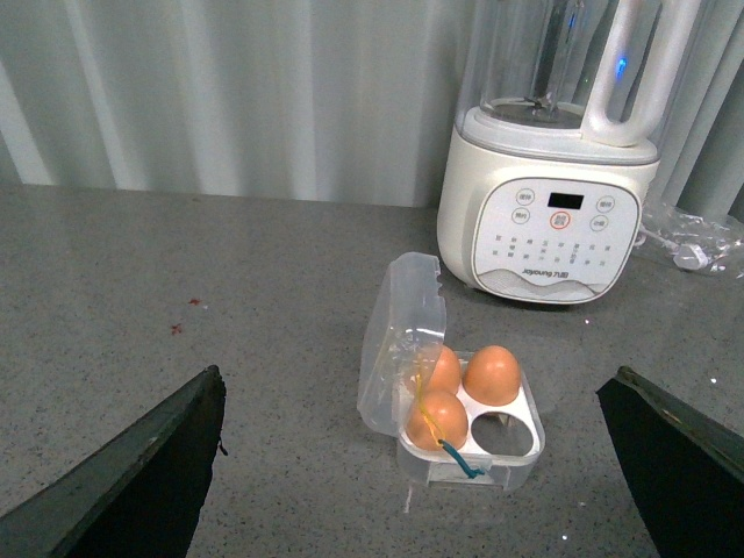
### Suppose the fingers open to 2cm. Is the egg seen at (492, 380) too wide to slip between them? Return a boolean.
true

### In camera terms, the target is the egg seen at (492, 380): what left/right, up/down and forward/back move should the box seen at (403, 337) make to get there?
7.2cm right, 4.3cm down, 9.8cm forward

